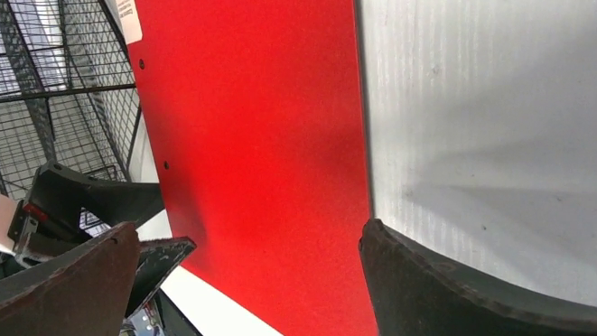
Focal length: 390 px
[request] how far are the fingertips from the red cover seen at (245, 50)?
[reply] Around 0.110 m to the red cover.
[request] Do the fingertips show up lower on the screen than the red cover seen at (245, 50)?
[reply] Yes.
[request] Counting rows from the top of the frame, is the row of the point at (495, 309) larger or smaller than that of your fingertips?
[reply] The row number is larger for the point at (495, 309).
